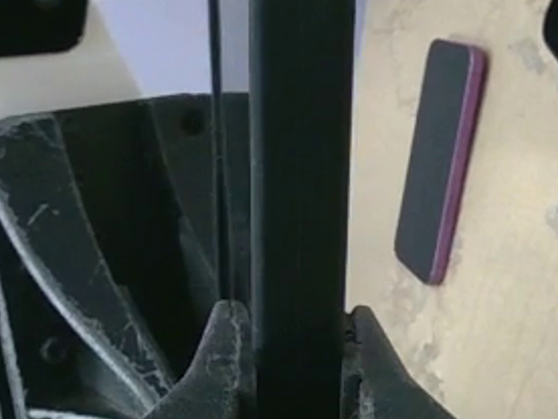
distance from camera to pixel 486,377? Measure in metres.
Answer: 0.467 m
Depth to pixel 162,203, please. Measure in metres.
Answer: 0.240 m
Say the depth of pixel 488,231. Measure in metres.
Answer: 0.481 m
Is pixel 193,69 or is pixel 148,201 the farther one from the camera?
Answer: pixel 193,69
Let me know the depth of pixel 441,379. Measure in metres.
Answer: 0.518 m
